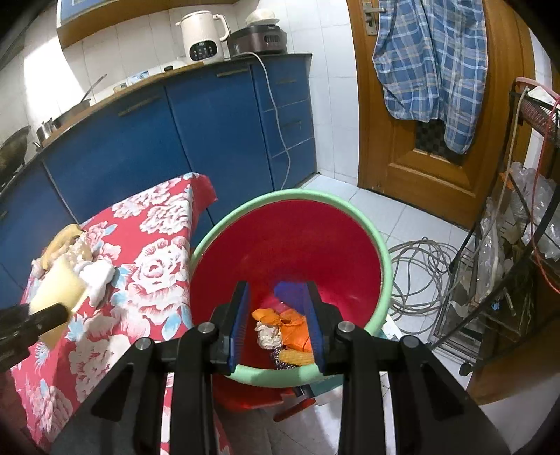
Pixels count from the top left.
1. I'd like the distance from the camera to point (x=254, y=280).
15.4 inches.
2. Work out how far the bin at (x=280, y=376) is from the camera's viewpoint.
5.6 inches.
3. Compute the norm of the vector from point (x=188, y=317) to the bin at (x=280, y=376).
3.9 inches.
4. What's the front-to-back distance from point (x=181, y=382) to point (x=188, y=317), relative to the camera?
5.2 inches.
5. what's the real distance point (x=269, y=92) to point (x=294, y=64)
9.7 inches.
